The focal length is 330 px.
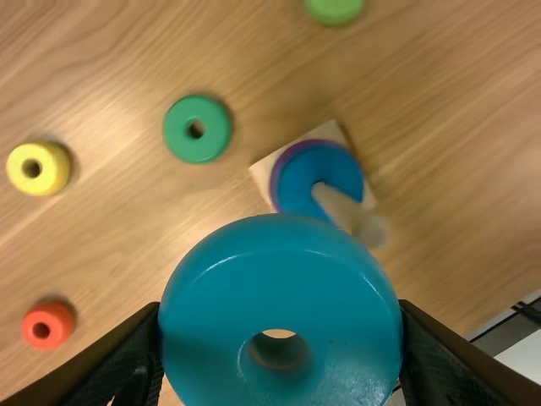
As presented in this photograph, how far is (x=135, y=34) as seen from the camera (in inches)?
11.20

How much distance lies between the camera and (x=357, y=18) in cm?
28.6

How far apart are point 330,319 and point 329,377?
0.016 meters

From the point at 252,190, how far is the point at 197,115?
8.2 centimetres

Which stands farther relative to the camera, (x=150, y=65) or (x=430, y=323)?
(x=150, y=65)

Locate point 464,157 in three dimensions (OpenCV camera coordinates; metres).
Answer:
(0.177, -0.040, 0.304)

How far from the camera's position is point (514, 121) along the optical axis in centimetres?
29.9

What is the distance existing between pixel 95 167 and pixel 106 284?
11.2 cm

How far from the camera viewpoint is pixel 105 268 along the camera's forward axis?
31.5cm

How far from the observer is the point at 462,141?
302 millimetres

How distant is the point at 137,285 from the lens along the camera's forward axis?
31.7 cm

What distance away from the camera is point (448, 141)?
11.87 inches

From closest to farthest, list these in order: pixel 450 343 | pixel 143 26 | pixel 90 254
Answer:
pixel 450 343
pixel 143 26
pixel 90 254

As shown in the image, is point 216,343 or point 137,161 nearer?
point 216,343

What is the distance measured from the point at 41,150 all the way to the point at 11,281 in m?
0.138

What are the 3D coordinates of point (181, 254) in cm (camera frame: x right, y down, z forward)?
(-8.7, 5.0, 31.4)

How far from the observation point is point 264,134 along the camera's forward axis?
29.9 centimetres
